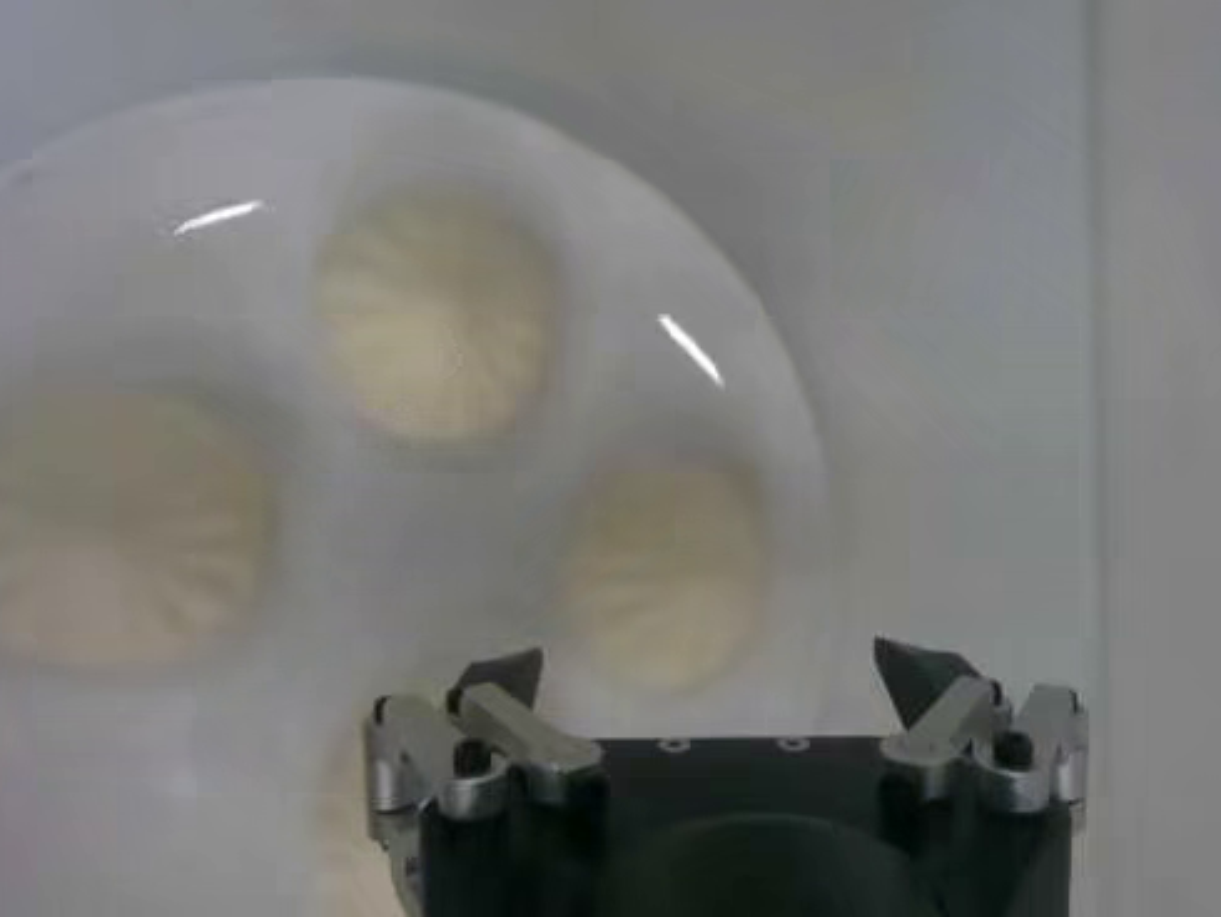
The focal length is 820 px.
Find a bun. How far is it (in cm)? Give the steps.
Position in the image: (437, 312)
Edges: (437, 190), (437, 444)
Span in the image = 444 − 190 = 254 px
Physical span ≈ 8.6 cm
Distance = focal length × physical span ÷ span in the image = 820 × 8.6 ÷ 254 = 27.8 cm
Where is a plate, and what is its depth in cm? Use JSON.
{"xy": [98, 746], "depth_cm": 23.9}
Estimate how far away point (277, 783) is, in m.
0.259
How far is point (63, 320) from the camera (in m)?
0.235
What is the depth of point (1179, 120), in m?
0.380
